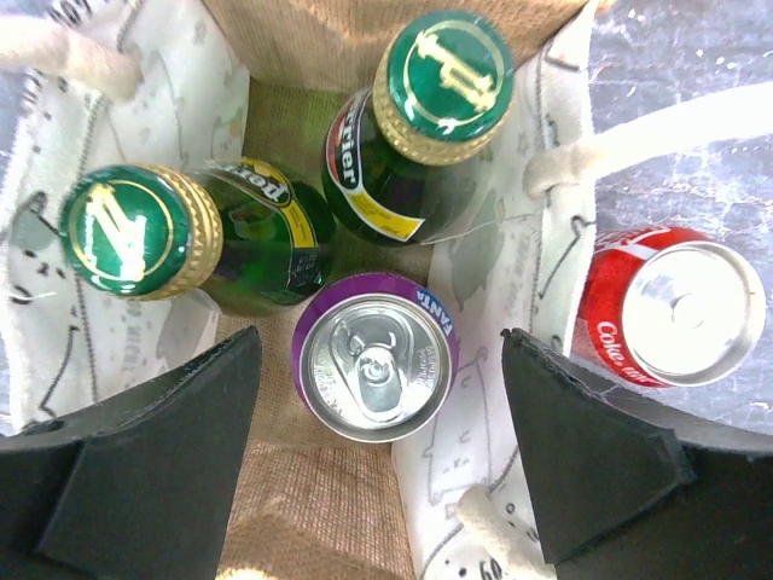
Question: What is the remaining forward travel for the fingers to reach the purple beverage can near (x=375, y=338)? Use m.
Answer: 0.011

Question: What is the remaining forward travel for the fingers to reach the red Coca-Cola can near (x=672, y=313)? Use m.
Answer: 0.020

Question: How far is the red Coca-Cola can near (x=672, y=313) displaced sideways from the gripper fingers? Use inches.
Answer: right: 4.2

